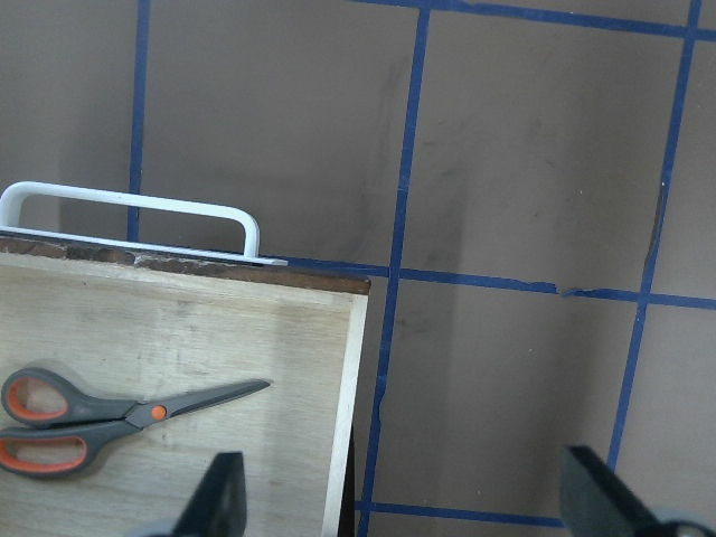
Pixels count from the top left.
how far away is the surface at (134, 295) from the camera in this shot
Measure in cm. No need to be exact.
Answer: 37 cm.
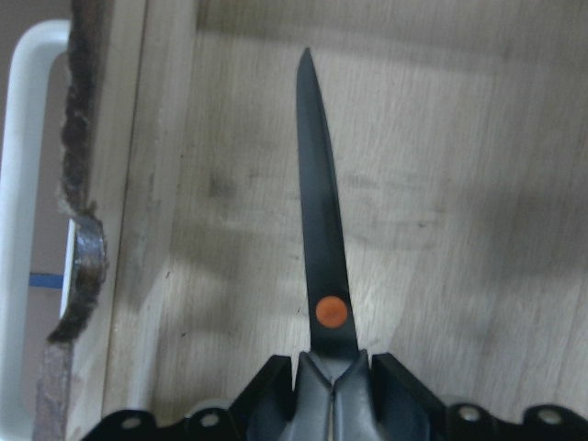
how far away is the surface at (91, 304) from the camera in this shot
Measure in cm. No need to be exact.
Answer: 14 cm.
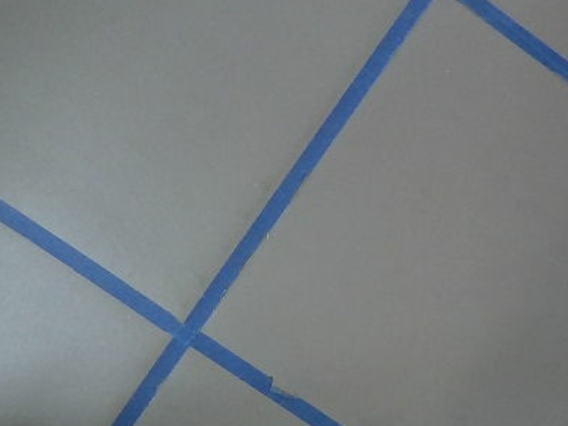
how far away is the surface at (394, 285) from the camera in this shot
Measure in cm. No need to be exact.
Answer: 37 cm.
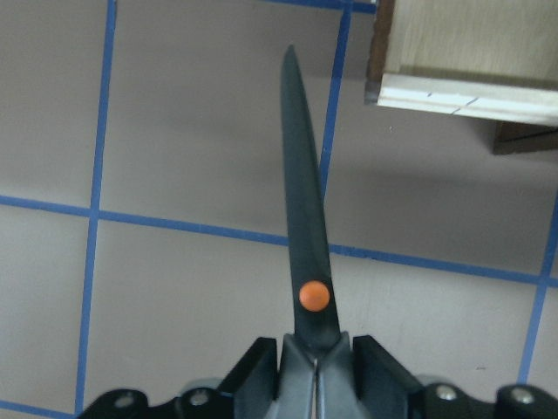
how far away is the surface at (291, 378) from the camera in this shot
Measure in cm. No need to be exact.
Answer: 14 cm.
